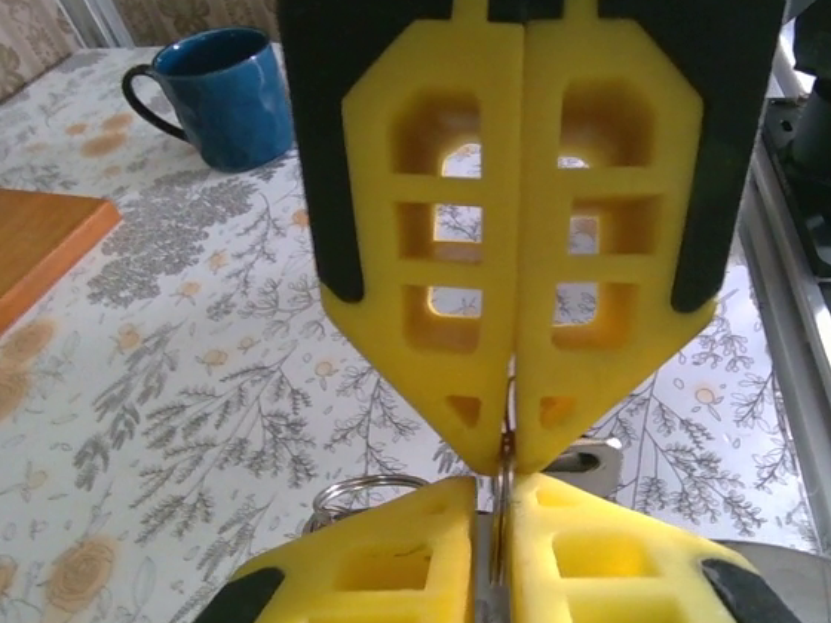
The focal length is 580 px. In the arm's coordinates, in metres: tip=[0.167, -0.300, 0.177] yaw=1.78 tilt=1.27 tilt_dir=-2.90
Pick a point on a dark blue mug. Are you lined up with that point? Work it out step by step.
Dark blue mug: pixel (218, 74)
Going straight down, the gripper lands at: (491, 501)
Gap right in the image ≈ -0.194 m
Gap up in the image ≈ 0.354 m
Image right, in the arm's axes = (cos(yaw), sin(yaw)) = (cos(1.78), sin(1.78)) = (-0.208, 0.978)
Image up, in the arm's axes = (-sin(yaw), cos(yaw)) = (-0.978, -0.208)
Move = gap right · image right + gap up · image up = -0.194 · (-0.208, 0.978) + 0.354 · (-0.978, -0.208) = (-0.306, -0.263) m
New position = tip + move = (0.167, -0.300) + (-0.306, -0.263) = (-0.139, -0.563) m
Length of the move = √((-0.306)² + (-0.263)²) = 0.403 m
Lined up (within 0.02 m)? 0.403 ≥ 0.02, so no
